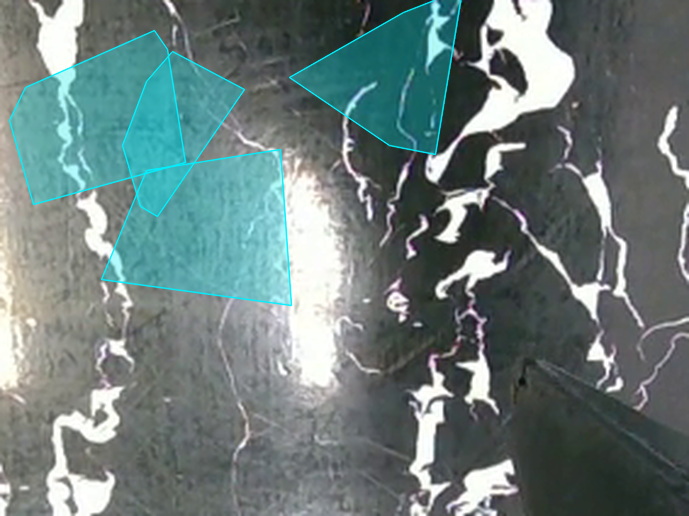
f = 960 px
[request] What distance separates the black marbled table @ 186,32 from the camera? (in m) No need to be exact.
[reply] 0.26 m.
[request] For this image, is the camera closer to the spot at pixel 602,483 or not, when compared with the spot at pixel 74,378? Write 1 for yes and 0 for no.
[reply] 1
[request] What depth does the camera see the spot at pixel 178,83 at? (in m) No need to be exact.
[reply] 0.26 m.
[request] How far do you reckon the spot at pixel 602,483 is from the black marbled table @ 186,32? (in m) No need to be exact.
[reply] 0.18 m.
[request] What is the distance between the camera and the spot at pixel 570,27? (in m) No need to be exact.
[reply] 0.26 m.
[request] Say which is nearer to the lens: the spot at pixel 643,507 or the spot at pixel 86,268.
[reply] The spot at pixel 643,507.
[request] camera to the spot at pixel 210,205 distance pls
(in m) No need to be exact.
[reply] 0.28 m.
